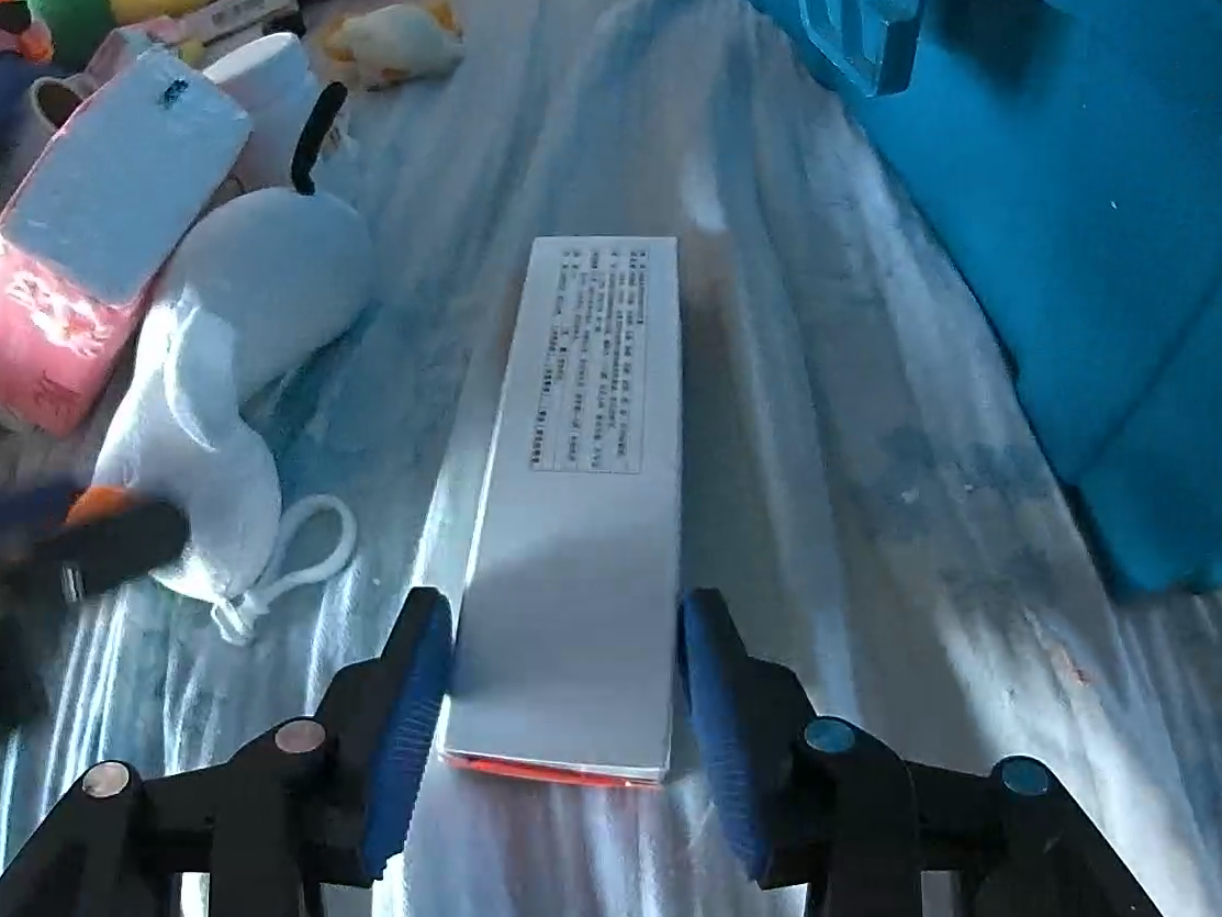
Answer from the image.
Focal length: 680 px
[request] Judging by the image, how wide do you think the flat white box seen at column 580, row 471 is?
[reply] It's about 38 mm across.
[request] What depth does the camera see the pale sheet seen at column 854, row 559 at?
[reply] Maybe 134 mm.
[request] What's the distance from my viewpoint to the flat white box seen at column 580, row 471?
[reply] The camera is 131 mm from the flat white box seen at column 580, row 471.
